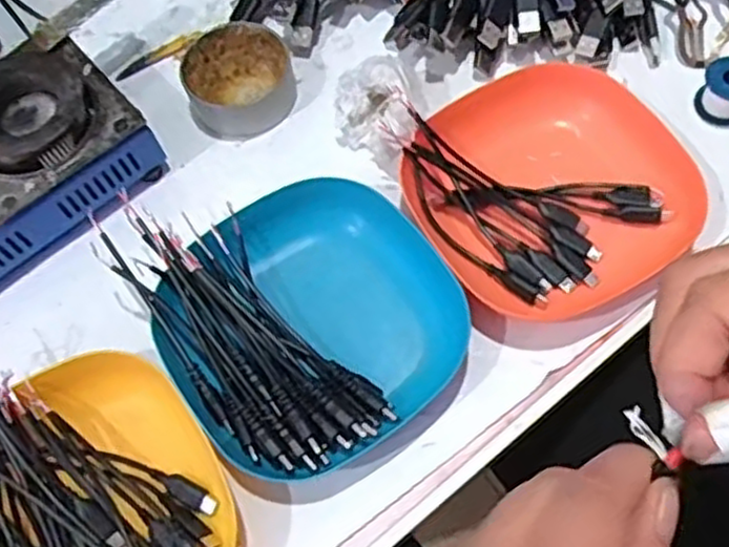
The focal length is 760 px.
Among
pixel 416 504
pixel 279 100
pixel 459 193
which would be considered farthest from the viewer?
pixel 279 100

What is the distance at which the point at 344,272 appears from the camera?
40.5cm

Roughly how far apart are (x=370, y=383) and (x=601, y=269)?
13.3 cm

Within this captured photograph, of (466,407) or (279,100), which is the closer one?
(466,407)

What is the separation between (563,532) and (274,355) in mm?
211

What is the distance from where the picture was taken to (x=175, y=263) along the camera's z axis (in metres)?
0.385

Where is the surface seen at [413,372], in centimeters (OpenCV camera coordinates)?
(2.4, 4.9, 37.8)

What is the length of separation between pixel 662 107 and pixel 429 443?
0.237 metres

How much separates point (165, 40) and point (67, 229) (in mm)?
147

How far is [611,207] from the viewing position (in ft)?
1.328

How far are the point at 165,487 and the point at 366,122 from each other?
0.728 ft

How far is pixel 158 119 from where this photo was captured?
467 mm

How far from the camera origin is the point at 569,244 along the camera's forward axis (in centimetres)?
39.7

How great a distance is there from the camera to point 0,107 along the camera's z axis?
1.388 ft

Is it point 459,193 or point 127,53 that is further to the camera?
point 127,53

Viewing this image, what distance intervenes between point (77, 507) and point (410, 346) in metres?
0.172

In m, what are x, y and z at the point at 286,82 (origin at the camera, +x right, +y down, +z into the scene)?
(-0.048, -0.117, 0.470)

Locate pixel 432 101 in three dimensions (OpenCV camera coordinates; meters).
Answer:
(0.041, -0.103, 0.456)

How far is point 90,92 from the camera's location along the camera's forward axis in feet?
1.404

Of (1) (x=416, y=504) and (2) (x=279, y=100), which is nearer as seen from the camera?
(1) (x=416, y=504)

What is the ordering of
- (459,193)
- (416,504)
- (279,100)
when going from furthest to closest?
(279,100)
(459,193)
(416,504)

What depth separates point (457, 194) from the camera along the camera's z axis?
15.96 inches

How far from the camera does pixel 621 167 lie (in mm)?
408
